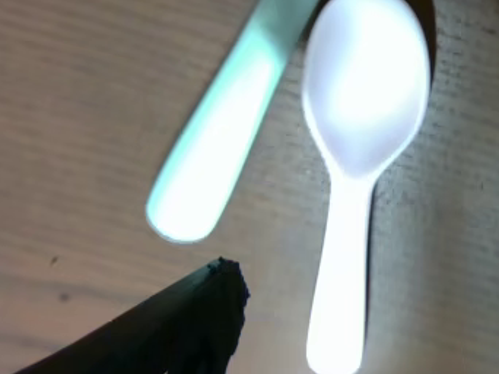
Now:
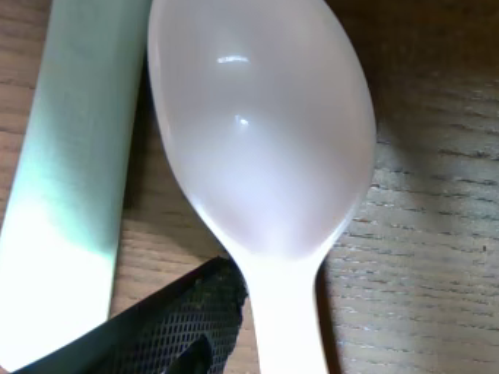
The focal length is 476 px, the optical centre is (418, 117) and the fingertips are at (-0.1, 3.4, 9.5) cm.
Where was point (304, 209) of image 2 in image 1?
[372, 142]
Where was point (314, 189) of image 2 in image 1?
[380, 128]
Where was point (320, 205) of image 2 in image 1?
[385, 139]
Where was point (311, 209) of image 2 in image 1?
[377, 143]
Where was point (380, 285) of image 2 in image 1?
[409, 204]
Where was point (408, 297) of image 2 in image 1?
[426, 215]
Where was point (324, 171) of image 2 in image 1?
[392, 118]
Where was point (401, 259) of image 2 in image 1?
[427, 186]
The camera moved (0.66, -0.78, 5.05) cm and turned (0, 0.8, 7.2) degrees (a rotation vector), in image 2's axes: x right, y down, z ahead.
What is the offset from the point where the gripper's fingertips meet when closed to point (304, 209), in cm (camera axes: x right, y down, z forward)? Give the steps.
Match in image 1: (372, 142)
Lens distortion: small
With the camera's turn undone = (372, 142) rotated by (0, -0.8, -7.2) degrees = (369, 148)
Shift in x = 369 - 304 = 65 px
Pixels from centre = 369 - 418 = -49 px
Depth = (focal length * move right - pixels from centre * move ahead) / shift = (476 * 0.66 - (-49) * 5.05) / 65 = (314.16 - (-247.45)) / 65 = 561.61 / 65 = 8.6 cm
Right of the camera = (x - centre x) * depth / focal length = (304 - 418) * 8.6 / 476 = -2.1 cm
Down from the camera = (y - centre y) * depth / focal length = (209 - 117) * 8.6 / 476 = 1.7 cm
Offset = (right, down, depth) - fingertips = (-2.1, 1.7, 8.6) - (-0.1, 3.4, 9.5) = (-2.0, -1.7, -0.9) cm
Would the fingertips close on that exact spot? no
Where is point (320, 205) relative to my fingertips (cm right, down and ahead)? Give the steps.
Match in image 1: (385, 139)
Lens distortion: small
With the camera's turn undone = (385, 139) rotated by (0, -0.8, -7.2) degrees = (381, 143)
Shift in y = 143 - 205 = -62 px
Pixels from centre = 143 - 117 = 26 px
Depth = (focal length * move down - pixels from centre * move ahead) / shift = (476 * (-0.78) - 26 * 5.05) / (-62) = (-371.28 - 131.3) / (-62) = -502.58 / (-62) = 8.1 cm
Right of the camera = (x - centre x) * depth / focal length = (320 - 418) * 8.1 / 476 = -1.7 cm
Down from the camera = (y - centre y) * depth / focal length = (205 - 117) * 8.1 / 476 = 1.5 cm
Offset = (right, down, depth) - fingertips = (-1.7, 1.5, 8.1) - (-0.1, 3.4, 9.5) = (-1.6, -1.9, -1.4) cm
Would the fingertips close on that exact spot? no
